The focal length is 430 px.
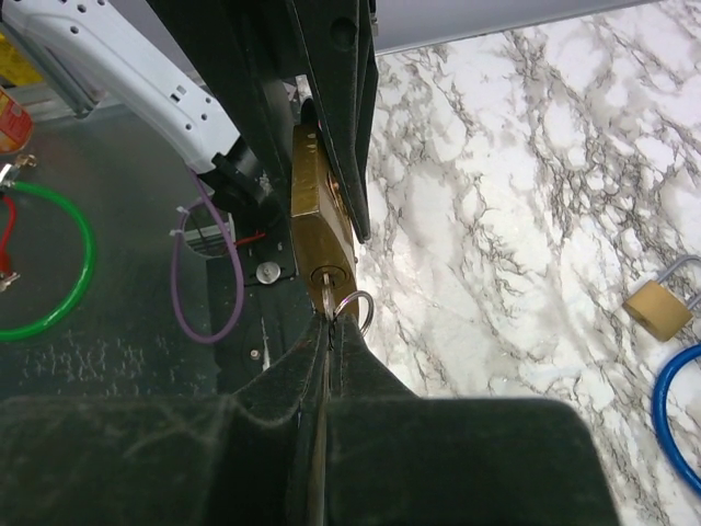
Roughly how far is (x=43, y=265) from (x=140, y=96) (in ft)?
1.078

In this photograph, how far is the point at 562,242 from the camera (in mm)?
527

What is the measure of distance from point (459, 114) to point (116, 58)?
0.436 m

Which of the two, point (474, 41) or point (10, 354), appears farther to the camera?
point (474, 41)

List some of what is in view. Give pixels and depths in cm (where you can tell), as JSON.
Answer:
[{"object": "wire ring", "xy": [369, 316]}, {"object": "key", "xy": [328, 294], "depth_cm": 14.8}, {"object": "brass padlock", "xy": [318, 219], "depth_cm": 12.7}]

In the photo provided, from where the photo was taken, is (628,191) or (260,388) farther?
(628,191)

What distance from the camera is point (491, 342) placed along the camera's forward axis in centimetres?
48.7

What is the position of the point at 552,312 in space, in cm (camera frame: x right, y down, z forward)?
(23.0, 5.5, 49.5)

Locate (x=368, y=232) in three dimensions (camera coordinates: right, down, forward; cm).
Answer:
(0.6, -1.4, 18.1)

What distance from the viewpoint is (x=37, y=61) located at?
1.911 ft

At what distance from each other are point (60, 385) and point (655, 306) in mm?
690

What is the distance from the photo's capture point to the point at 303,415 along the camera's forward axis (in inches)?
2.56

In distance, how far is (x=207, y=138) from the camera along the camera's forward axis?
0.412 meters

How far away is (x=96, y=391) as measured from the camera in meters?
0.497

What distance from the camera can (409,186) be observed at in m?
0.573

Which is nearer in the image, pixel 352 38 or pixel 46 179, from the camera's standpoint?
pixel 352 38

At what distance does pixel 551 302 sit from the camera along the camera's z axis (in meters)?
0.500
